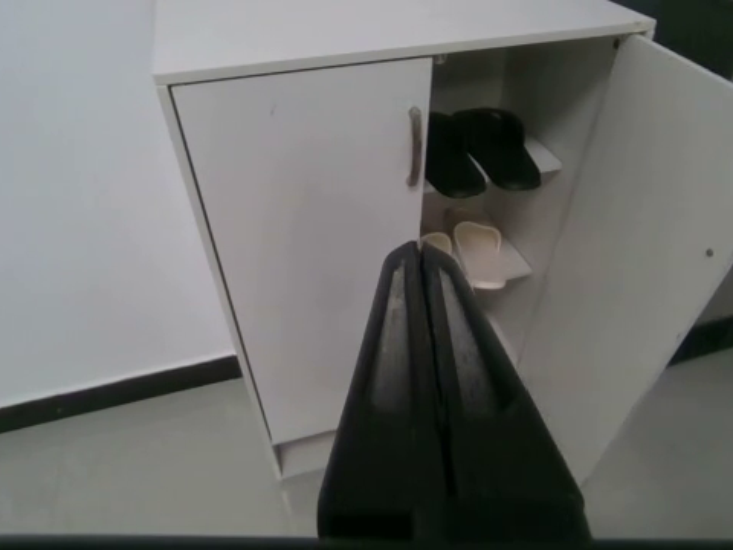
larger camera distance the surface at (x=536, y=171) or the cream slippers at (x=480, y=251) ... The cream slippers at (x=480, y=251).
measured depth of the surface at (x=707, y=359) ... 116.2 centimeters.
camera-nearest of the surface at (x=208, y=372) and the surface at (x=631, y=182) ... The surface at (x=631, y=182).
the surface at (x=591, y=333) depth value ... 71.8 centimeters.
